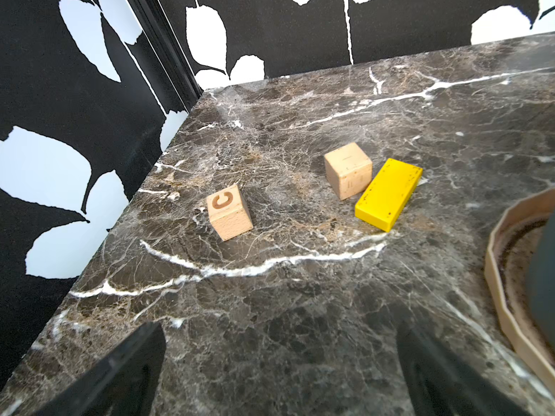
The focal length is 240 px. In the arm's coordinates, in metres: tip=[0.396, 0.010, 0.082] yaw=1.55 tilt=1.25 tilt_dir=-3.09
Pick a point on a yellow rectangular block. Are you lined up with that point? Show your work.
Yellow rectangular block: at (384, 198)
Where the gripper would land if lowered straight down: (305, 369)
Error right in the image ~ 0.072 m
Error up in the image ~ 0.097 m
Image right, in the arm's axes = (cos(yaw), sin(yaw)) = (cos(1.55), sin(1.55)) = (0.021, 1.000)
Image up, in the arm's axes = (-sin(yaw), cos(yaw)) = (-1.000, 0.021)
Move = error right * image right + error up * image up = 0.072 * (0.021, 1.000) + 0.097 * (-1.000, 0.021) = (-0.095, 0.074) m
Target = tip + move = (0.396, 0.010) + (-0.095, 0.074) = (0.301, 0.084) m
Length of the move = sqrt((-0.095)**2 + 0.074**2) = 0.120 m
Lined up (within 0.02 m)? 0.120 >= 0.02, so no
